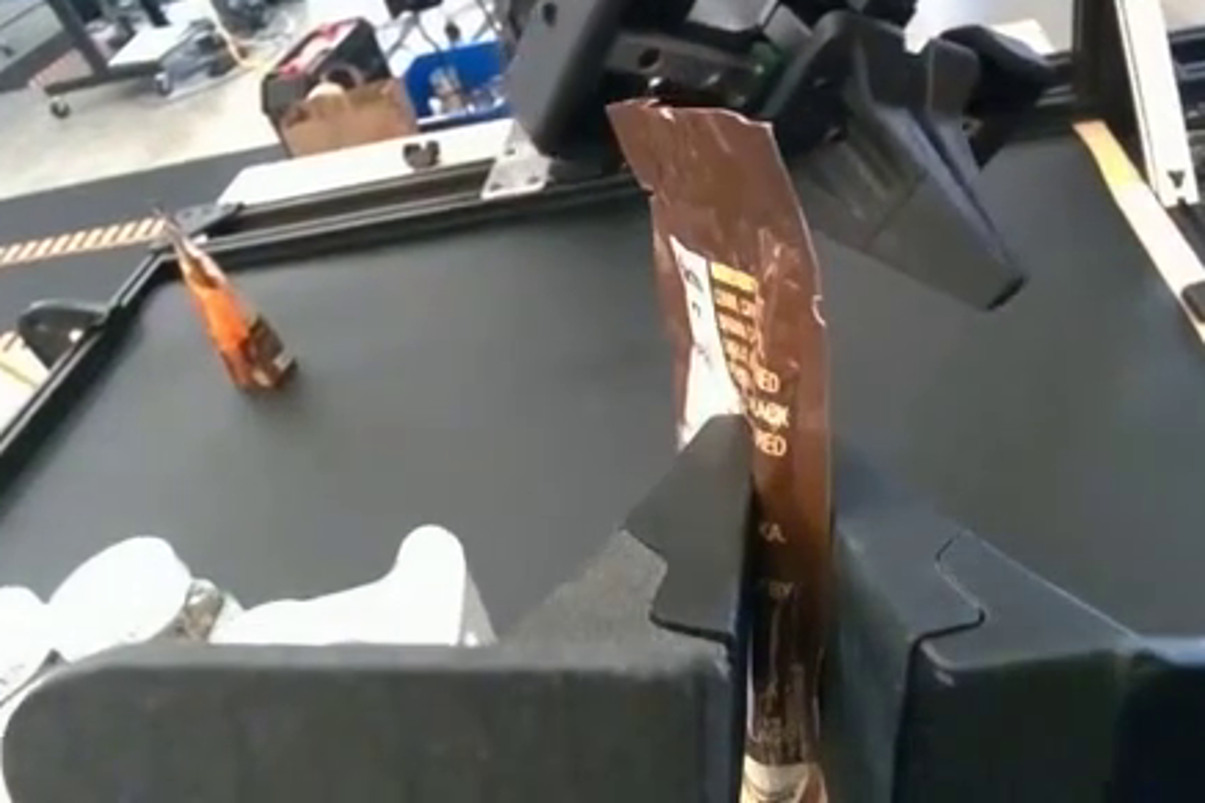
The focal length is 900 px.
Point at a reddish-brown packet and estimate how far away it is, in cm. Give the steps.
Position in the image: (740, 296)
Edges: (697, 107), (815, 697)
Size in pixels = √((815 - 697)² + (697 - 107)²) = 602 px
Actual size ≈ 5.9 cm
Distance = focal length · actual size / size in pixels = 900 · 5.9 / 602 = 8.8 cm
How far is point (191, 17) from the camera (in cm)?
426.7
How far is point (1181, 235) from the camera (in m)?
0.503
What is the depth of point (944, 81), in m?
0.265
